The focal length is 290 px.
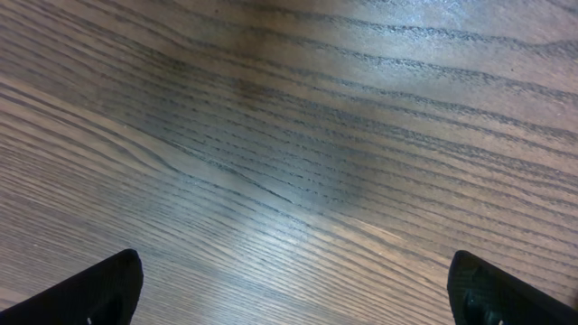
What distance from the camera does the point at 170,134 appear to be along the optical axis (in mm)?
143

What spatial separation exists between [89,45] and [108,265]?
9.9 centimetres

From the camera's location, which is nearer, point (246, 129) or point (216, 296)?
point (246, 129)

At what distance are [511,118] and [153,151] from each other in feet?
0.553

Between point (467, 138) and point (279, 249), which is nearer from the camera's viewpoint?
point (467, 138)

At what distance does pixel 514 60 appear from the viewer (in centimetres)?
11.8

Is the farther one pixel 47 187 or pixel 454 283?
pixel 47 187

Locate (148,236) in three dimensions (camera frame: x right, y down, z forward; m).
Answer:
(-0.084, 0.044, 0.174)

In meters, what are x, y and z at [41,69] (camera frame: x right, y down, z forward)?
(-0.113, -0.043, 0.132)

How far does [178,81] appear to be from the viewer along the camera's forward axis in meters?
0.131

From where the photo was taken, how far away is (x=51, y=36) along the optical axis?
0.125 metres

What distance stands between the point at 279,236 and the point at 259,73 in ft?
0.299

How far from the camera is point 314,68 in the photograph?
12.5cm

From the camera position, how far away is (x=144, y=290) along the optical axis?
19.7cm

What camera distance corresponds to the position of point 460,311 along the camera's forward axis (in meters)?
0.088

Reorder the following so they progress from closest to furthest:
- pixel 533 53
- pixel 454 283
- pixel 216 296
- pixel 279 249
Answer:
pixel 454 283
pixel 533 53
pixel 279 249
pixel 216 296

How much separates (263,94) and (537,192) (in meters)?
0.144

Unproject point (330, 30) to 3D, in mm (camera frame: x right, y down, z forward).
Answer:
(16, -54, 118)

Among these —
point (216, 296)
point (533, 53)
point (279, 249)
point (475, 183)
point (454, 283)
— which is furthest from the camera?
point (216, 296)

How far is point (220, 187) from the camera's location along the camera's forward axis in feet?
0.509

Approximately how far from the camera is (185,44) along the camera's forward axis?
123 mm

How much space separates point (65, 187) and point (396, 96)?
180mm

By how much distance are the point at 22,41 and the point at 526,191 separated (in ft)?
0.805
